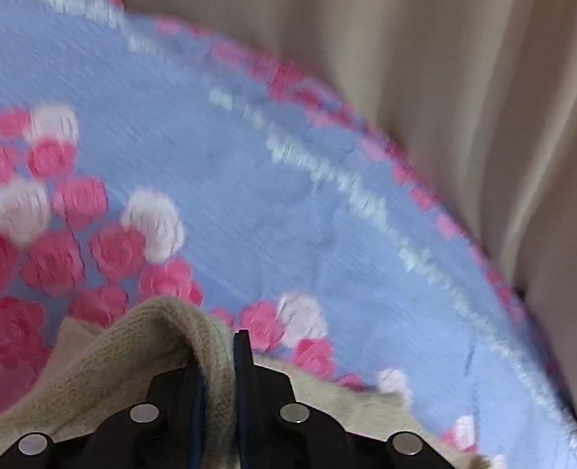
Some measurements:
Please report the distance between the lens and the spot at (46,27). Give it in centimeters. 21.4 centimeters.
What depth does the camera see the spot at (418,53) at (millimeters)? 309 millimeters.
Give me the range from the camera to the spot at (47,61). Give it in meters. 0.202 meters.
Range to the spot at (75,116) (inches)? 7.7 inches.
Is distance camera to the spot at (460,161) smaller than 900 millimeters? Yes.
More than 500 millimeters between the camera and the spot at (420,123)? No.
